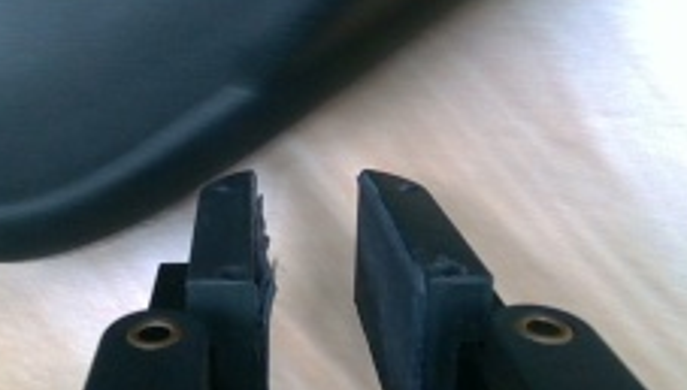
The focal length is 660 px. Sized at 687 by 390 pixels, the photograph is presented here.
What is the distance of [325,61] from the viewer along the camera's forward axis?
114 millimetres

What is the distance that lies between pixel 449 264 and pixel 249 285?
0.022 metres

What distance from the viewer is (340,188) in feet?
0.403

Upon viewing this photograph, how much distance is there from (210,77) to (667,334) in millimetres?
90

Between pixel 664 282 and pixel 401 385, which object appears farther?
pixel 664 282

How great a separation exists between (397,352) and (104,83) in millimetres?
68

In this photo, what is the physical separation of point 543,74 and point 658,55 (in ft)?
0.064

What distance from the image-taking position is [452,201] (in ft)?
0.403

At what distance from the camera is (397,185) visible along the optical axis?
0.094m

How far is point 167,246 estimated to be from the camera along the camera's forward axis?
0.123m

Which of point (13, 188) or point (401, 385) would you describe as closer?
point (401, 385)

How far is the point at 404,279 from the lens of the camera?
78 mm

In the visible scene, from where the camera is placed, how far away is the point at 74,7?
0.111 m

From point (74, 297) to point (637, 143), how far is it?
107 millimetres

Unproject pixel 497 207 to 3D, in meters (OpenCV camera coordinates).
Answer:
(0.027, 0.002, 0.123)

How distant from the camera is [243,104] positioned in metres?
0.110

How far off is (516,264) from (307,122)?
0.045 meters

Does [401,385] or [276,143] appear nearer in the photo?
[401,385]

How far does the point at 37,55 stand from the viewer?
11.1 centimetres

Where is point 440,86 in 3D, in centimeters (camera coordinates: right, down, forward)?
(1.7, -2.0, 12.3)

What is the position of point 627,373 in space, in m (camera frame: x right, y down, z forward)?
(0.027, 0.017, 0.067)
